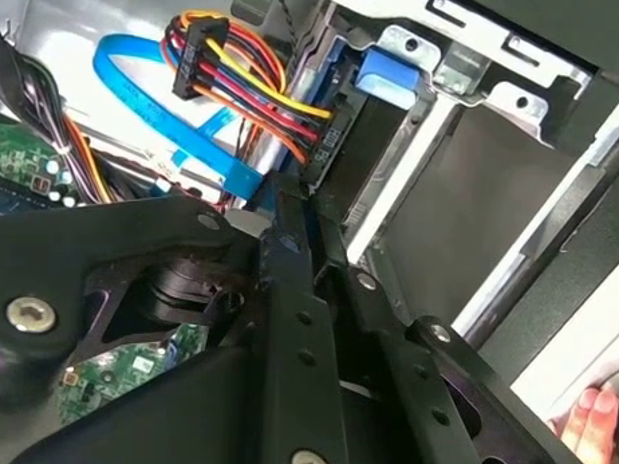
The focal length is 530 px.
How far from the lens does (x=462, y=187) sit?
258mm

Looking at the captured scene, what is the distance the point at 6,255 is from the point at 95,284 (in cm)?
1.5

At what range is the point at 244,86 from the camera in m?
0.155

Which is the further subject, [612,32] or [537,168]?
[537,168]

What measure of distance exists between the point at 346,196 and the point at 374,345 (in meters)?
0.077

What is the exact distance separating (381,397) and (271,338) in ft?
0.082

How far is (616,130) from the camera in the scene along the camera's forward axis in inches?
5.92

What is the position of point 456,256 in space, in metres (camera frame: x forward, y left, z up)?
(0.231, -0.061, -0.011)

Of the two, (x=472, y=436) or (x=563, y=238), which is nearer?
(x=472, y=436)

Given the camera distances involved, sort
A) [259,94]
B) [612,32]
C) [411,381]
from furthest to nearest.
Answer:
[259,94] → [612,32] → [411,381]

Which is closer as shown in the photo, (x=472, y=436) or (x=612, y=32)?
(x=472, y=436)

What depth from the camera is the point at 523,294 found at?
0.166m

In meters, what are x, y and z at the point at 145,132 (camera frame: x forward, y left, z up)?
(0.315, 0.099, 0.061)

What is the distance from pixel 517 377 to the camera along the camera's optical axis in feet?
0.587

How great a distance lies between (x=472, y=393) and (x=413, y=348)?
1.7 centimetres

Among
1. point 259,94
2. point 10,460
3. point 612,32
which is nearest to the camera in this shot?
point 10,460

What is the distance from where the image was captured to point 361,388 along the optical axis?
97mm

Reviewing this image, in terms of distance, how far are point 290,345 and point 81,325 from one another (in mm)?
31

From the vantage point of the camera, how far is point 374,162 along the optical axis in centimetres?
16.8

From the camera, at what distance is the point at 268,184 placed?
15.7 centimetres

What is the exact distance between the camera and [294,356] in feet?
0.262

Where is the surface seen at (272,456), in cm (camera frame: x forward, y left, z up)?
(6.1, 0.4, -2.6)

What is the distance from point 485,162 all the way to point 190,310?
0.572 feet
